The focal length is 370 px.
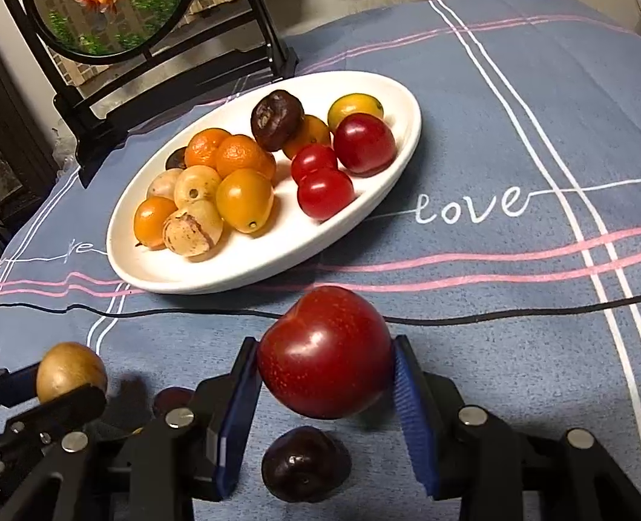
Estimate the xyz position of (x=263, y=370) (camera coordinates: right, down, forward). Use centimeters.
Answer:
(-1.8, 3.5, 11.4)

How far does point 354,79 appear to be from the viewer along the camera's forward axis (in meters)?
0.296

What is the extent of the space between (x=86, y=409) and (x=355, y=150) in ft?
0.676

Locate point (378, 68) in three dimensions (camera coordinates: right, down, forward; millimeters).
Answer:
(58, -197, 343)

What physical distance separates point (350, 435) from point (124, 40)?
0.536 metres

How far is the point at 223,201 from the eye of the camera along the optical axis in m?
0.227

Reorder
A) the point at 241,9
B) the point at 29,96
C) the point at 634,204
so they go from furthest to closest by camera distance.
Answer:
the point at 29,96, the point at 241,9, the point at 634,204

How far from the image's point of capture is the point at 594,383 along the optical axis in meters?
0.112

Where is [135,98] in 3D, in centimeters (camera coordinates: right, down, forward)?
(-27.8, -23.9, 46.9)

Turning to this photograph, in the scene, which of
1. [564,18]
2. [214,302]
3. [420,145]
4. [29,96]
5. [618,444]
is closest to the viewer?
[618,444]

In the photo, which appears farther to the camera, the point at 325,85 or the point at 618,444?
the point at 325,85

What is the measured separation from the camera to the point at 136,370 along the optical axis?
0.203 metres

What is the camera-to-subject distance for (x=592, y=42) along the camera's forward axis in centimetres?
25.1

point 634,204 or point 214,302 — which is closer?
point 634,204

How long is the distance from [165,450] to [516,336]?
13.7 centimetres

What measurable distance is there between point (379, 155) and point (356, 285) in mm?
86

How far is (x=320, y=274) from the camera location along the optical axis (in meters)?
0.202

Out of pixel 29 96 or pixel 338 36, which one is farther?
pixel 29 96

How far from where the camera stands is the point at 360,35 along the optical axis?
0.434 m

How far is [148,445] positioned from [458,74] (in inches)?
13.24

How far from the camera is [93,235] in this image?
13.28 inches

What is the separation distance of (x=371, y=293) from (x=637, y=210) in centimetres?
15.1

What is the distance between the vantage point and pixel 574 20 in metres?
0.288
